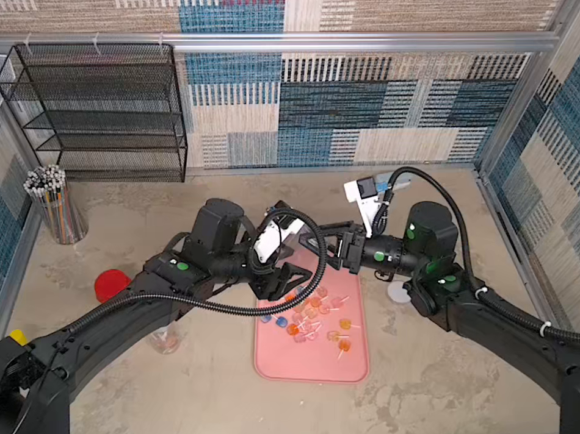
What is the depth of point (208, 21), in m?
0.947
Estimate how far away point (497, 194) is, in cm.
122.9
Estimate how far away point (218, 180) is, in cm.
121.9
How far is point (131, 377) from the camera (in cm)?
89.1
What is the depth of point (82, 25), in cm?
94.5
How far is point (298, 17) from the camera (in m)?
0.948
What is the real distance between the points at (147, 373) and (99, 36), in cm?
68.1
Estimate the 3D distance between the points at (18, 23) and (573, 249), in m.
1.226
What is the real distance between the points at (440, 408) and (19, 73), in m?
1.053
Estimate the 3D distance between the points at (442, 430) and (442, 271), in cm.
34.4
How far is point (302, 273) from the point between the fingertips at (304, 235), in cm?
6.7
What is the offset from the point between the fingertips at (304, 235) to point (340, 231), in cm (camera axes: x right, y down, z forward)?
4.7, -0.8, -6.5
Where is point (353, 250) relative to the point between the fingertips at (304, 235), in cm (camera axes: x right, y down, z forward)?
6.5, 2.0, -7.3
